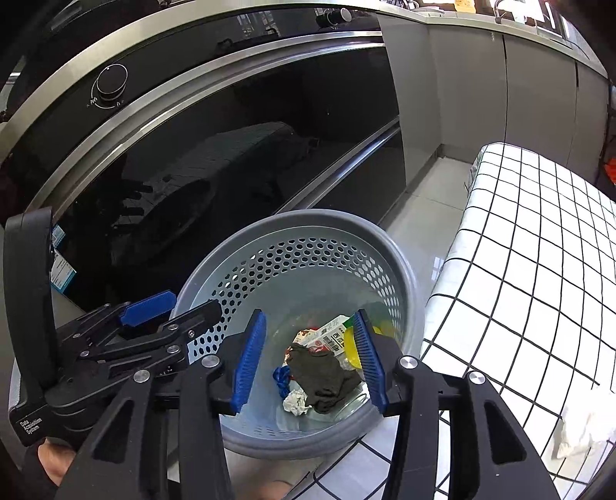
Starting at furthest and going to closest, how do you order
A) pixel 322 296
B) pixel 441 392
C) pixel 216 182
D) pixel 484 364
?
pixel 322 296 → pixel 216 182 → pixel 484 364 → pixel 441 392

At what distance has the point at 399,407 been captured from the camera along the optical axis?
6.3 cm

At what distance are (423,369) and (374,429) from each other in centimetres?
10.6

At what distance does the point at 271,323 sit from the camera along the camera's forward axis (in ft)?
1.263

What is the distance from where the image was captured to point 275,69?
293mm

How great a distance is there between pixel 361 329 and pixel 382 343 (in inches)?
0.63

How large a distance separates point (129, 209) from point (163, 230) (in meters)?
0.063

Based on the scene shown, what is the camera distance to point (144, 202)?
25.4cm

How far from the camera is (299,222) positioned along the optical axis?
0.290m

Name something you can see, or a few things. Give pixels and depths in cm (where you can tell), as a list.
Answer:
- knob [112, 82]
- dark glass door [231, 154]
- crumpled foil ball [295, 399]: 34.7 cm
- dark grey rag [319, 369]: 35.3 cm
- checked cloth [539, 250]
- barcoded carton [331, 334]: 37.5 cm

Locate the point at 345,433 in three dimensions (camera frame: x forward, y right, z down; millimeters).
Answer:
(125, 24, 112)

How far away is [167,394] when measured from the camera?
0.203 feet

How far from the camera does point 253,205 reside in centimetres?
39.1

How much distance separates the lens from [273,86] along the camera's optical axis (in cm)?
30.9

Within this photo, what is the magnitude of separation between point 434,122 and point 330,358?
3.512 ft

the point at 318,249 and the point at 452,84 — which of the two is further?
the point at 452,84

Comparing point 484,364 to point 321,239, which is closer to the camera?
point 484,364

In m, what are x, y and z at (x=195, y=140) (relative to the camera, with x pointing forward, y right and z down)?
(0.270, -0.158, -0.169)
